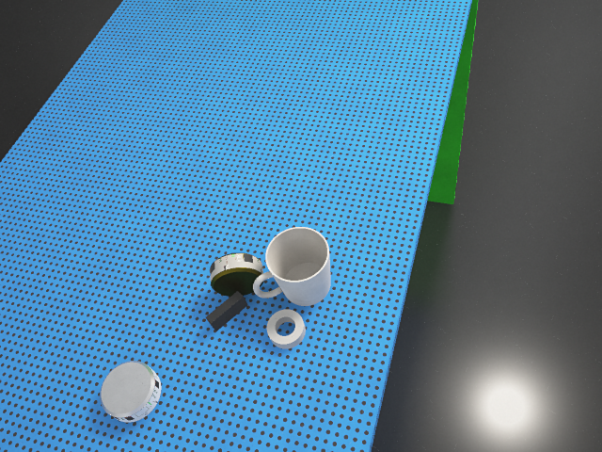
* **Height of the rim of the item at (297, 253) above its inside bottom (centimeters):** 9.2
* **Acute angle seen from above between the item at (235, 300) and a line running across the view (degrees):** 41
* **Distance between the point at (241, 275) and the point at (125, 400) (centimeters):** 24.7
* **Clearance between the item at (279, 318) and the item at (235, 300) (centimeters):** 5.4
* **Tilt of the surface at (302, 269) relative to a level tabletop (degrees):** 1
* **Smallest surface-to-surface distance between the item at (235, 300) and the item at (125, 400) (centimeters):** 11.0
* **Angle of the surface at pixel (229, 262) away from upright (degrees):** 90
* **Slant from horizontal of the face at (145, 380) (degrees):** 0
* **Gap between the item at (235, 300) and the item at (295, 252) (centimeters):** 2.6
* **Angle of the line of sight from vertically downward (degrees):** 36
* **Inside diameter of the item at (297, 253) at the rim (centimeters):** 9.2
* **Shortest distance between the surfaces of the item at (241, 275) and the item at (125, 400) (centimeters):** 15.1
